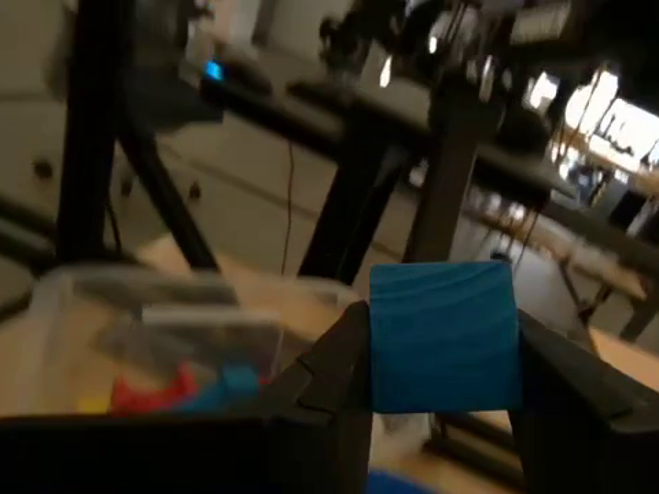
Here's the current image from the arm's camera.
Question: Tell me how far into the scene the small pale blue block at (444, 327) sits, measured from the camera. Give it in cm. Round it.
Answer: 9 cm

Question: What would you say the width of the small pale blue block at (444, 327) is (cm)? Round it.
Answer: 3 cm

